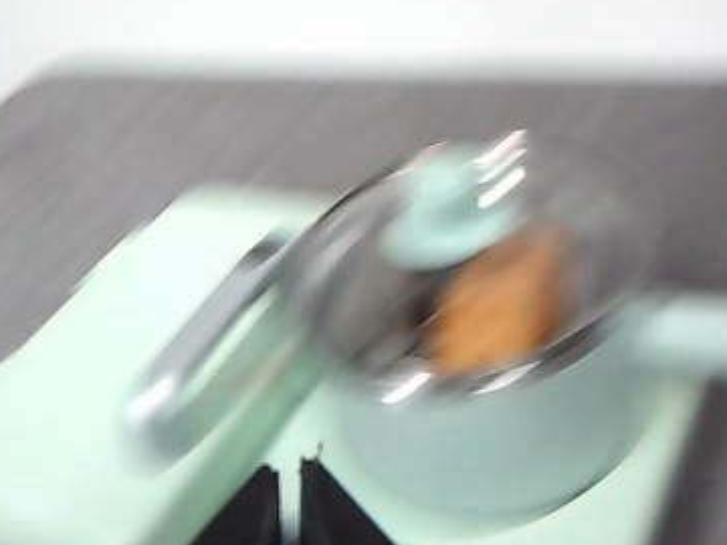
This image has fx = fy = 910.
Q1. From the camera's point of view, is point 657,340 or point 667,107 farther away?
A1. Point 667,107

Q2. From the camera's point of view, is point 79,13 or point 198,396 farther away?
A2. Point 79,13

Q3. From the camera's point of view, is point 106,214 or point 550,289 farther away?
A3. Point 106,214

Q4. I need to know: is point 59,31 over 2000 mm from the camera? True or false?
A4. False

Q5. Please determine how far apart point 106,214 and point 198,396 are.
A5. 402 mm

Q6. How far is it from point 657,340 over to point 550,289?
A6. 47 mm

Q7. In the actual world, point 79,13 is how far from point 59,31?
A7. 50 mm

